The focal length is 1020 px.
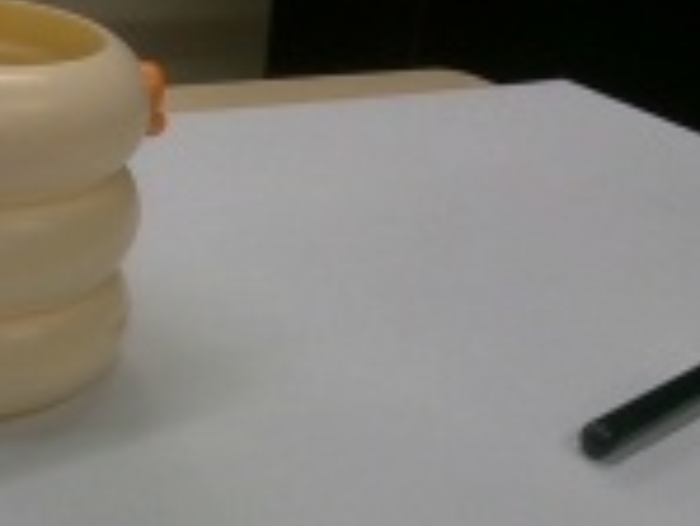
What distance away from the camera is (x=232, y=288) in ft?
1.238

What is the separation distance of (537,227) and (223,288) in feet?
0.595

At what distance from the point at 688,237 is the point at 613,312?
115mm

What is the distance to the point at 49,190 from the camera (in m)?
0.251

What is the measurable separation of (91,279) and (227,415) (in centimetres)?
6.0

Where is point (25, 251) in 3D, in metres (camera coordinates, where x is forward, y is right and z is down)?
(0.253, -0.083, -0.003)

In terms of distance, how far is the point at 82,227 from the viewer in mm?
266

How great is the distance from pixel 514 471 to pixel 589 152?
34.9 centimetres

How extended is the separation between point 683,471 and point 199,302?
168 mm

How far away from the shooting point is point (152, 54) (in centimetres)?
187.0

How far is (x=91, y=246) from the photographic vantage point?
27.1 centimetres

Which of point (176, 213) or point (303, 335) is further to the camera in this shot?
point (176, 213)

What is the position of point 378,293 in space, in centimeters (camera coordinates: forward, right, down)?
(39.8, 1.0, 1.2)

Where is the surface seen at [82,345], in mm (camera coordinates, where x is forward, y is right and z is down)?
(282, -76, 23)

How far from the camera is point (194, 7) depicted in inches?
74.82

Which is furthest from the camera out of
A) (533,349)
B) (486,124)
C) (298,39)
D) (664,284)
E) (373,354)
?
(298,39)

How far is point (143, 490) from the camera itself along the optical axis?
0.859 ft

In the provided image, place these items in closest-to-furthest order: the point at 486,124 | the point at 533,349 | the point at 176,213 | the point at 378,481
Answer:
the point at 378,481 < the point at 533,349 < the point at 176,213 < the point at 486,124

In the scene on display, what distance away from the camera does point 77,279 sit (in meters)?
0.271

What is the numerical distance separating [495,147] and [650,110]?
32.28 inches

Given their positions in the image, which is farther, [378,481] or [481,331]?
[481,331]

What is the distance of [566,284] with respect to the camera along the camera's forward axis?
442mm

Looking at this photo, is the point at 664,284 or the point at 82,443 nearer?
the point at 82,443
